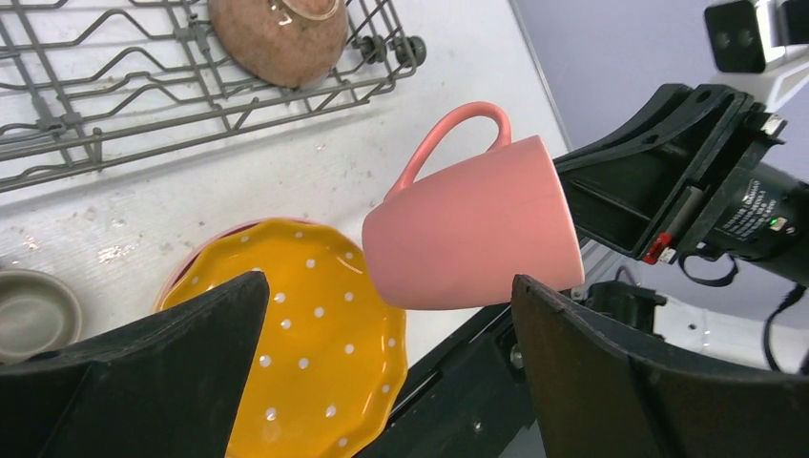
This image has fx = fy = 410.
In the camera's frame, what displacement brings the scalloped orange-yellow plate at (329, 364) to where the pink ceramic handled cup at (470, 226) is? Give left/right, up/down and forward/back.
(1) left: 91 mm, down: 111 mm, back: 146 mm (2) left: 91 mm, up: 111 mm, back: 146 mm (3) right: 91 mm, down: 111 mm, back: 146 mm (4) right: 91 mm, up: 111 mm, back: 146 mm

4

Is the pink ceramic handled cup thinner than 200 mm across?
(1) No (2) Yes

2

